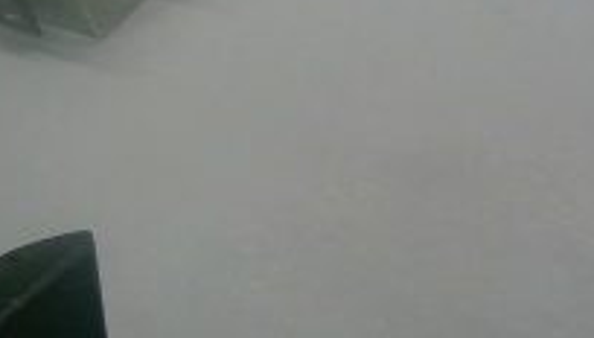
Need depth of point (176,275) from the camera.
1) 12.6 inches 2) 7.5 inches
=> 2
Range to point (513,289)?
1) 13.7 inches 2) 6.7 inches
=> 2
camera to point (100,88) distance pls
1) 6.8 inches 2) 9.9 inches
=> 2
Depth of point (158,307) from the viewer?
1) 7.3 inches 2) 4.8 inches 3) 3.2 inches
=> 1
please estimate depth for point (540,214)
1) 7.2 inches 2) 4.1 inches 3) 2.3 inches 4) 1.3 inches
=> 1
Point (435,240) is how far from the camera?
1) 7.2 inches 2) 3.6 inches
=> 1
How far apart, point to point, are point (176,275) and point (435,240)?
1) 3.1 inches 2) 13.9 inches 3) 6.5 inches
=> 1
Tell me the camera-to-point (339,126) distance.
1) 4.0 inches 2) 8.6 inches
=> 2
